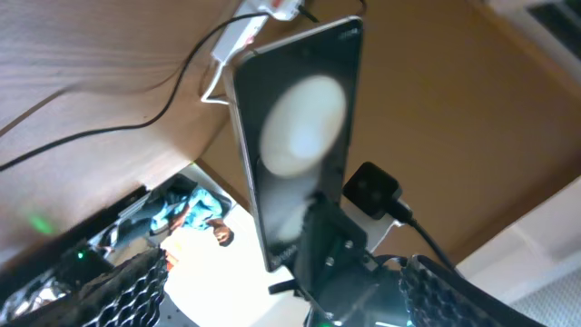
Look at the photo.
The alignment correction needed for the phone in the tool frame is 0.001 metres right and 0.049 metres up.
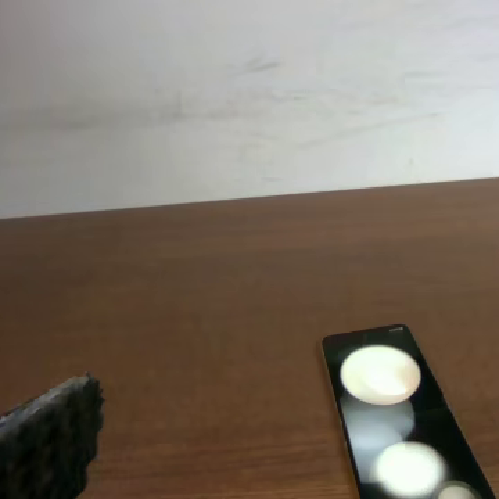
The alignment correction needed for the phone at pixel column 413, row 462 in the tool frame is 0.056 metres right and 0.151 metres down.
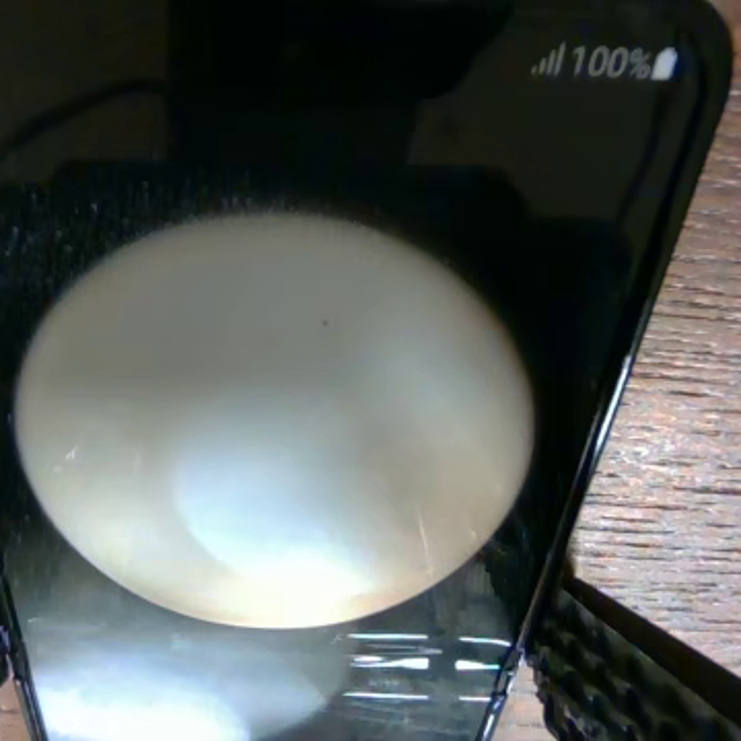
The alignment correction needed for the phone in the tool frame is 0.020 metres right and 0.066 metres up.
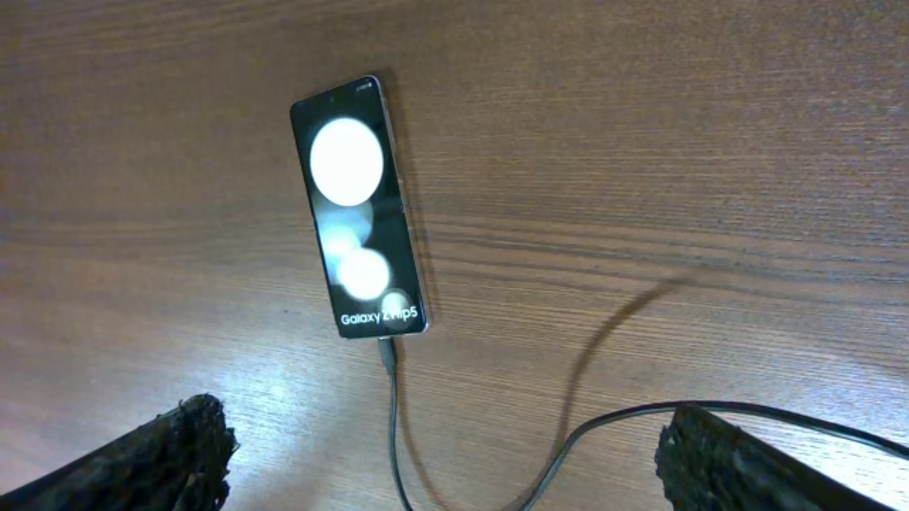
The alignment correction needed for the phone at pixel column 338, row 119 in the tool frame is 0.074 metres left and 0.026 metres up.
